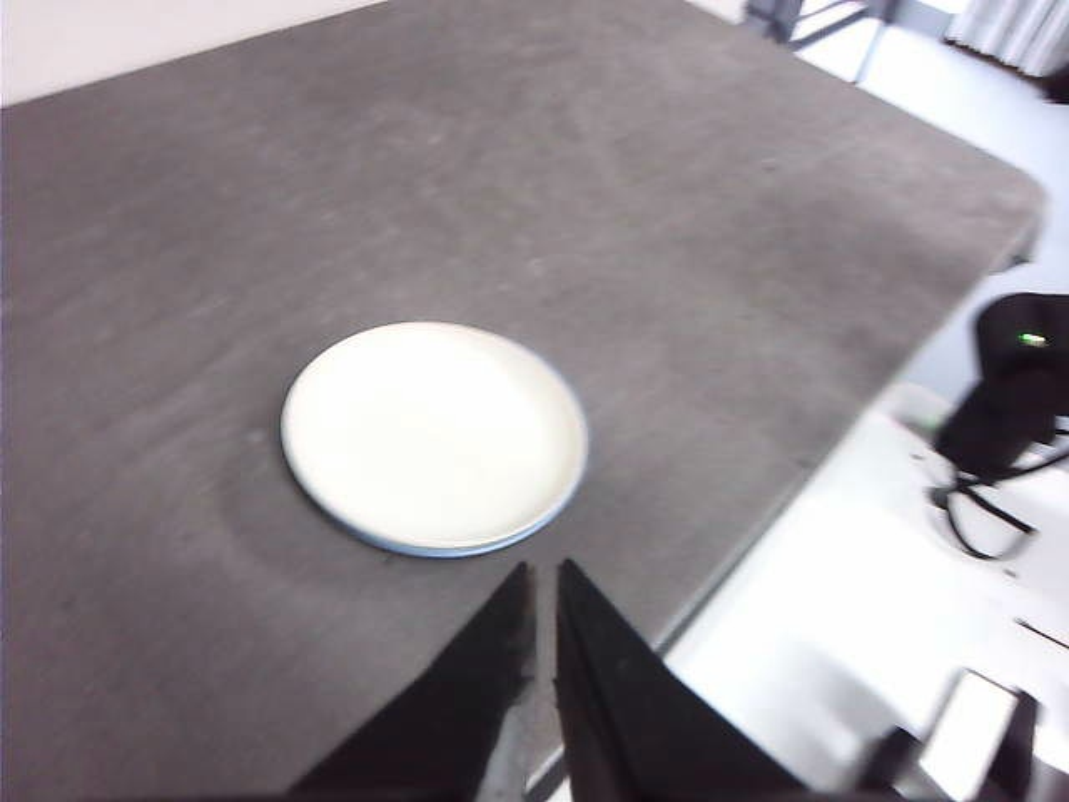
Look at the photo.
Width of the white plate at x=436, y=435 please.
21.0 centimeters
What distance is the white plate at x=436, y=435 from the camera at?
54.4 centimeters
